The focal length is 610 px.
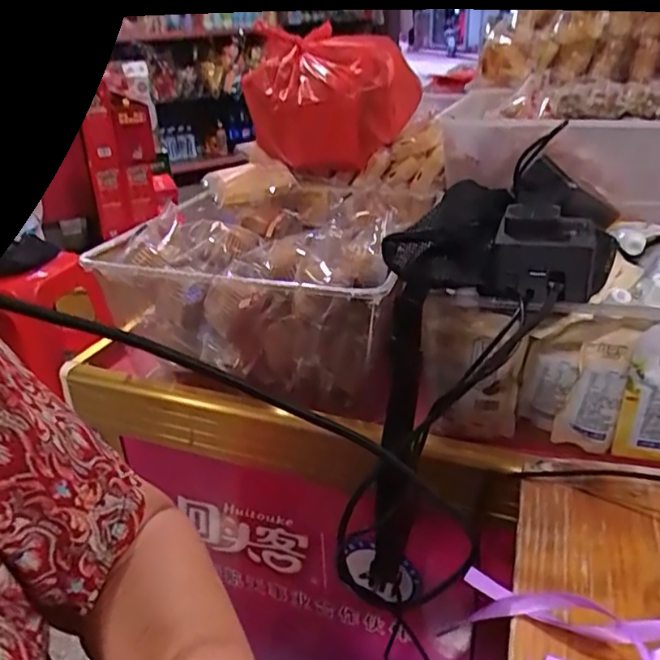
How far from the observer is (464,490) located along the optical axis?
511 mm

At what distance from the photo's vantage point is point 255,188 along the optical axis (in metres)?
0.78

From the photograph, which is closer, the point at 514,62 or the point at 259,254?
the point at 259,254

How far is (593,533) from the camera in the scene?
0.38 meters

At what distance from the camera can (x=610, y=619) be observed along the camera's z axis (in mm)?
312

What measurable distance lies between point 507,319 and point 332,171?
0.41 m

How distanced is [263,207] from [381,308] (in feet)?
1.10

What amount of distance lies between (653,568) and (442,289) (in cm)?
22.8

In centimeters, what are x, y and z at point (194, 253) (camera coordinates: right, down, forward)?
(-14.5, -8.2, 65.4)

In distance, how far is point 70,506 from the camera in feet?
0.92

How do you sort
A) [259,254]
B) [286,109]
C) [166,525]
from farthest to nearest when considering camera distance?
[286,109] > [259,254] > [166,525]

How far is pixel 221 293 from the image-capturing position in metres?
0.57

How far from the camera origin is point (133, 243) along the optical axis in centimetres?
59.0

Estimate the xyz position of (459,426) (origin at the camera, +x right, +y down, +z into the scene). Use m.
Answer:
(0.113, 0.085, 0.537)

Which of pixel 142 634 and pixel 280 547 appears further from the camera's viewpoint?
pixel 280 547

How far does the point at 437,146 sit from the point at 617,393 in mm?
398

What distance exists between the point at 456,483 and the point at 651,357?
0.18 meters

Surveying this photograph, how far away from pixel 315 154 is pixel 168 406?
372mm

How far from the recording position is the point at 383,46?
750 mm

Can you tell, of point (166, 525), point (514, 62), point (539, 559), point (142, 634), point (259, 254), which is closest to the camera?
point (142, 634)

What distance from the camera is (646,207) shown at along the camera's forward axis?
708 mm

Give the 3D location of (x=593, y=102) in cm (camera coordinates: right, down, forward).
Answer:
(34.1, -29.5, 79.3)
